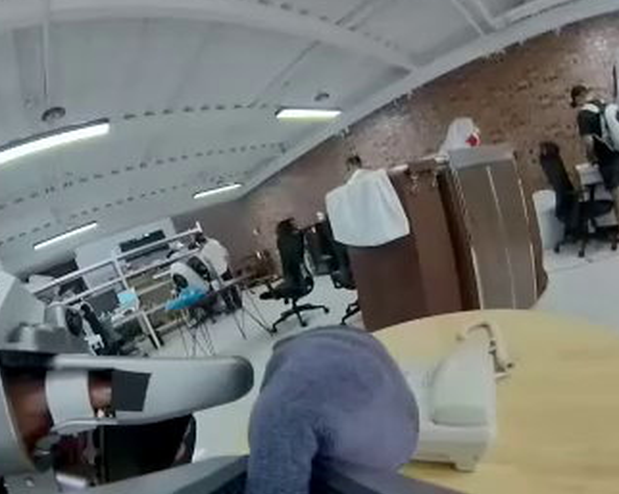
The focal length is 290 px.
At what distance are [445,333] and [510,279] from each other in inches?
42.61

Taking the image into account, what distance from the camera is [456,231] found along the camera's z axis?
110.1 cm

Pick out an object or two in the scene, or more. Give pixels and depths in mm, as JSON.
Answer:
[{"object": "cloth", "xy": [312, 412], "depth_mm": 89}]

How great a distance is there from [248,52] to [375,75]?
2.082m

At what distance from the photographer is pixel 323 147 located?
5557 mm

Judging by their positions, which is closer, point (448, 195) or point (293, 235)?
point (448, 195)

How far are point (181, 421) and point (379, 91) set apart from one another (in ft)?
17.153

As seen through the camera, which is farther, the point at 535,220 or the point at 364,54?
the point at 364,54

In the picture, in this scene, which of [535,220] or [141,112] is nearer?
[535,220]

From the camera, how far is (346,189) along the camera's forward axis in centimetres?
109.9

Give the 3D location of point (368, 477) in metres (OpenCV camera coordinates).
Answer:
(0.019, 0.067, 0.068)

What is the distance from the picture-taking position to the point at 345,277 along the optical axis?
2.550 meters

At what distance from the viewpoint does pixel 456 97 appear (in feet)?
12.241

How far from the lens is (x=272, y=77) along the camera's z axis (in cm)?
343.4

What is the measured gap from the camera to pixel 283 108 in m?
3.702

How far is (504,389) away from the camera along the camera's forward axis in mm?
291

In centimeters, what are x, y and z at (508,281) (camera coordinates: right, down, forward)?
(96.2, 12.7, 127.0)

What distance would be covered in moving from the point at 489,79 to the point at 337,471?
15.134 ft
